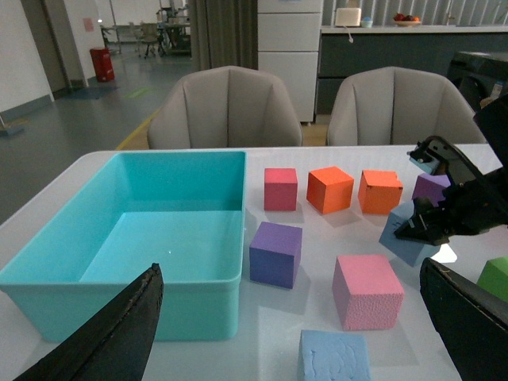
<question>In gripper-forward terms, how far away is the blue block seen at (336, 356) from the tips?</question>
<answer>9.0cm.</answer>
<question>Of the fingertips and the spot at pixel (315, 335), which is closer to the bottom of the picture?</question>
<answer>The spot at pixel (315, 335).</answer>
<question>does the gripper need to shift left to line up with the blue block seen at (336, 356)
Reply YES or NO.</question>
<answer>NO.</answer>
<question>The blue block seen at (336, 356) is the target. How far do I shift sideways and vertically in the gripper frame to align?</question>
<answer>Right by 6.3cm / down by 19.1cm.</answer>
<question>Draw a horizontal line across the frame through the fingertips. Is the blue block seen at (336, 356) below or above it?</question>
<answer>Below.</answer>
